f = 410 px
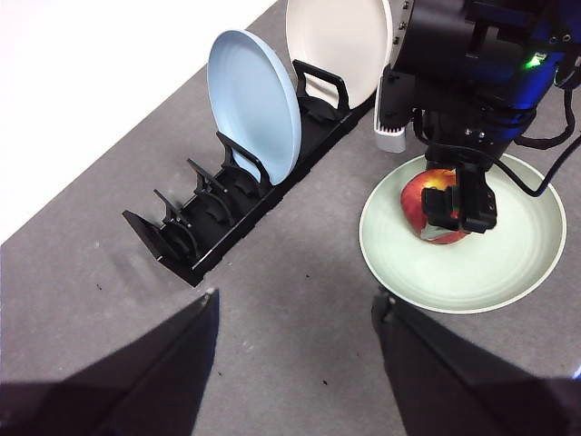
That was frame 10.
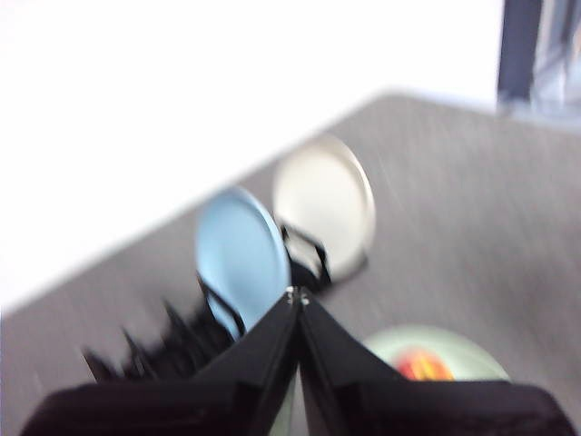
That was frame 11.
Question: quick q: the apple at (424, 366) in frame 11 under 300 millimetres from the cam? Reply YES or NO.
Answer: NO

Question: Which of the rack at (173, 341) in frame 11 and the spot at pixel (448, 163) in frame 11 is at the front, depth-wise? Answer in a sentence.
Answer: Looking at the rack at (173, 341) in frame 11 and the spot at pixel (448, 163) in frame 11, the camera sits closer to the rack at (173, 341) in frame 11.

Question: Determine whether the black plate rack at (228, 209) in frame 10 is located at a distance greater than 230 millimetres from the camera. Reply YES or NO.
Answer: YES

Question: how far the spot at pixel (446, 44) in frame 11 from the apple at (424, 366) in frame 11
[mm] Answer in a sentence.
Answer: distance from the spot at pixel (446, 44) in frame 11 to the apple at (424, 366) in frame 11 is roughly 1140 millimetres

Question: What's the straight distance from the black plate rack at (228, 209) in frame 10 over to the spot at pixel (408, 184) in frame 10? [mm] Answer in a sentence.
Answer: The segment joining the black plate rack at (228, 209) in frame 10 and the spot at pixel (408, 184) in frame 10 has a length of 247 millimetres.

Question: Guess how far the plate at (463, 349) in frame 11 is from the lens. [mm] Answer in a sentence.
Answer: The plate at (463, 349) in frame 11 lies at roughly 518 millimetres from the camera.

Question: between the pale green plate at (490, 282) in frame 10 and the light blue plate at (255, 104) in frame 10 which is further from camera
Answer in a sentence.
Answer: Comparing the light blue plate at (255, 104) in frame 10 and the pale green plate at (490, 282) in frame 10, the more distant object is the light blue plate.

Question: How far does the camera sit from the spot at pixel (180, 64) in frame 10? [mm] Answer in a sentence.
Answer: The z-distance from the camera to the spot at pixel (180, 64) in frame 10 is 826 millimetres.

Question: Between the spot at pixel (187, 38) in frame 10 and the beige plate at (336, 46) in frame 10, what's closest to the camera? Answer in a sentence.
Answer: Comparing the spot at pixel (187, 38) in frame 10 and the beige plate at (336, 46) in frame 10, the smaller distance from the camera belongs to the beige plate at (336, 46) in frame 10.

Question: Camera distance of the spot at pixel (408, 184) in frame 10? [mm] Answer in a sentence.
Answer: Relative to the camera, the spot at pixel (408, 184) in frame 10 sits at a depth of 444 millimetres.

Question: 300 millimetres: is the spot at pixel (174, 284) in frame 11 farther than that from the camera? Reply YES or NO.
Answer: YES

